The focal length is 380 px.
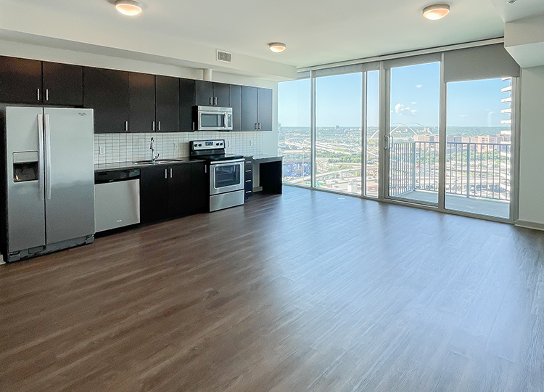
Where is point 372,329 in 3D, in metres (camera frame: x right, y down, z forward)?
(0.70, 0.93, 2.60)

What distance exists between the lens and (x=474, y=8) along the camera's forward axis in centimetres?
406

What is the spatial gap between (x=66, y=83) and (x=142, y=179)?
1.50 meters

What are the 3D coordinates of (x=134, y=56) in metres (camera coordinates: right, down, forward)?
(-1.94, -1.97, 5.31)

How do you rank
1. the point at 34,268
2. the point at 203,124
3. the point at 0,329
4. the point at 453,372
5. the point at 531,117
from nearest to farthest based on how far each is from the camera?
the point at 453,372, the point at 0,329, the point at 34,268, the point at 531,117, the point at 203,124

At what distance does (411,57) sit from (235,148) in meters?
3.61

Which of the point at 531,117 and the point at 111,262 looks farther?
the point at 531,117

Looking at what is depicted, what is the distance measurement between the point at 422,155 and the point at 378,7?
3.25m

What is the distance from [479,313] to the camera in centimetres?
281

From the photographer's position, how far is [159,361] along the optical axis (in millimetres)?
2246

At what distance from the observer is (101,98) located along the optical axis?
4.96m

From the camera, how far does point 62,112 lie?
4.18 metres

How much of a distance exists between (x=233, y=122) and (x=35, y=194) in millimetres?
3763

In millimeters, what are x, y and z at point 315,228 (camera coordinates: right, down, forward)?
(603, 451, 5250)

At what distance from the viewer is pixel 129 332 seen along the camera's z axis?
257cm

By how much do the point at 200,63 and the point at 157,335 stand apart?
179 inches

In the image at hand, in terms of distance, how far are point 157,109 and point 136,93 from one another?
16.4 inches

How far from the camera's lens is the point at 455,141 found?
609cm

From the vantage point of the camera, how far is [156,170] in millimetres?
5457

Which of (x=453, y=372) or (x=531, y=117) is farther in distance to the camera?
(x=531, y=117)

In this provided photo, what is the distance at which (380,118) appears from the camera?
7008 millimetres

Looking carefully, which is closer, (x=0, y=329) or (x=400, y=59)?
(x=0, y=329)

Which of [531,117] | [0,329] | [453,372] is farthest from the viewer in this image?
[531,117]
